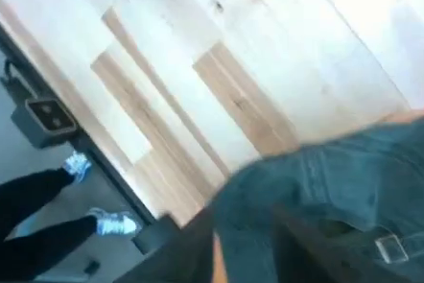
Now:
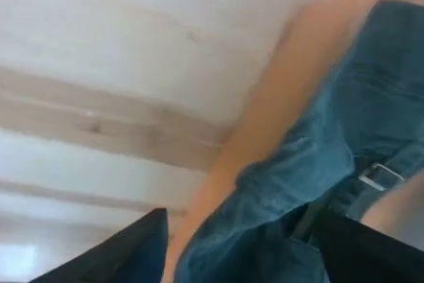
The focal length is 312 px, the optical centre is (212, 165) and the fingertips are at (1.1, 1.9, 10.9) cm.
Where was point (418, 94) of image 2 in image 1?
out of view
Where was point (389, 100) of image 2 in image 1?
[421, 184]
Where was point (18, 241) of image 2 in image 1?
[147, 135]
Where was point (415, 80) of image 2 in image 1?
out of view
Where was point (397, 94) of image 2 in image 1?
out of view
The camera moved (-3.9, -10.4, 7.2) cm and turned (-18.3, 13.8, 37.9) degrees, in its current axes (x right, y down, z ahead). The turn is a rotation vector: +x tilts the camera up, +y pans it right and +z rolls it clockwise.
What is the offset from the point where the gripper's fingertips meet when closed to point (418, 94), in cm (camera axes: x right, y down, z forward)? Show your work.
In image 1: out of view, so can't triangulate
Estimated depth ~ 14.7 cm
Right of the camera = (x - centre x) * depth / focal length = (418 - 212) * 14.7 / 312 = 9.7 cm
Down from the camera = (y - centre y) * depth / focal length = (94 - 165) * 14.7 / 312 = -3.3 cm
From the fingertips = (right, down, depth) - fingertips = (9.7, -3.3, 14.7) - (1.1, 1.9, 10.9) = (8.6, -5.2, 3.8) cm
If I closed now, would that point be between the fingertips? no
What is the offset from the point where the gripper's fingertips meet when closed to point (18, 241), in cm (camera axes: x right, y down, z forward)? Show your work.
In image 1: (147, 135)
Lens distortion: small
Without the rotation = (147, 135) rotated by (18.3, -13.8, -37.9) degrees = (20, 110)
Disparity in y = 110 - 241 = -131 px
Pixels from centre = 110 - 165 = -55 px
Depth = (focal length * move down - pixels from centre * move ahead) / disparity = (312 * (-10.4) - (-55) * 7.2) / (-131) = (-3244.8 - (-396)) / (-131) = -2848.8 / (-131) = 21.7 cm
Right of the camera = (x - centre x) * depth / focal length = (18 - 212) * 21.7 / 312 = -13.5 cm
Down from the camera = (y - centre y) * depth / focal length = (241 - 165) * 21.7 / 312 = 5.3 cm
From the fingertips = (right, down, depth) - fingertips = (-13.5, 5.3, 21.7) - (1.1, 1.9, 10.9) = (-14.6, 3.4, 10.8) cm
If I closed now, would that point be between the fingertips? no
